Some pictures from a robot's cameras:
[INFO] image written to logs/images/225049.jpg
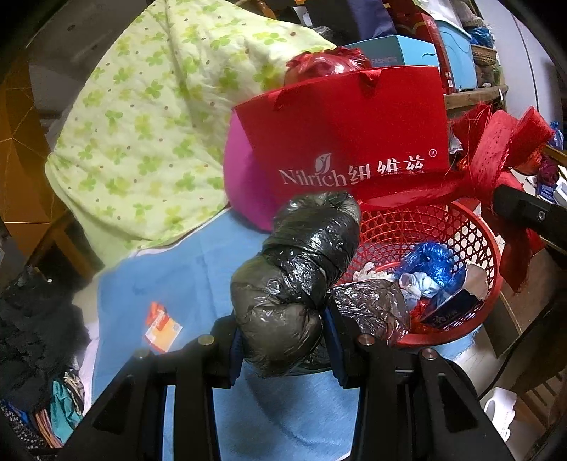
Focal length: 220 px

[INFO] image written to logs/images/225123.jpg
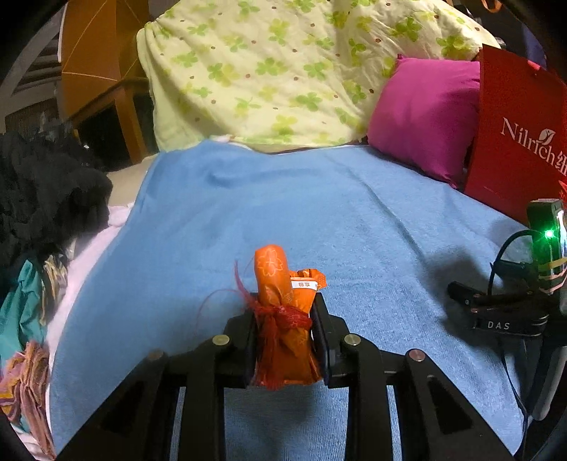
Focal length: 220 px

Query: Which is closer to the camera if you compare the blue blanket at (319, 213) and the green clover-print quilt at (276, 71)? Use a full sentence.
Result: The blue blanket at (319, 213) and the green clover-print quilt at (276, 71) differ in depth, and the closer of them is the blue blanket.
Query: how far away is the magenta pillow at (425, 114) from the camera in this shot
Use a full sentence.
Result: From the lens, the magenta pillow at (425, 114) is about 0.335 metres away.
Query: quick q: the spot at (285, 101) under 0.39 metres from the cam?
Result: No
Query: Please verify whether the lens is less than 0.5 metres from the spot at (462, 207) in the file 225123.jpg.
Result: Yes
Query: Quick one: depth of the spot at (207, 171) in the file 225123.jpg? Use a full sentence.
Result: The depth of the spot at (207, 171) in the file 225123.jpg is 0.499 metres.
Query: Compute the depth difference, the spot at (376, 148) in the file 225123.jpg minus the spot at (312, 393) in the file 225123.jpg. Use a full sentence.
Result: The range offset of the spot at (376, 148) in the file 225123.jpg beyond the spot at (312, 393) in the file 225123.jpg is 0.435 metres.
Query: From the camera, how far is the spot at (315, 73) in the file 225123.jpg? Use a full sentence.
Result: From where the picture was taken, the spot at (315, 73) in the file 225123.jpg is about 0.687 metres away.
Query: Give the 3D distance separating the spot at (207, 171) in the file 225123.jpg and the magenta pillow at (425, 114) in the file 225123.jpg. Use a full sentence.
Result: In the real scene, the spot at (207, 171) in the file 225123.jpg and the magenta pillow at (425, 114) in the file 225123.jpg are separated by 0.535 metres, point to point.
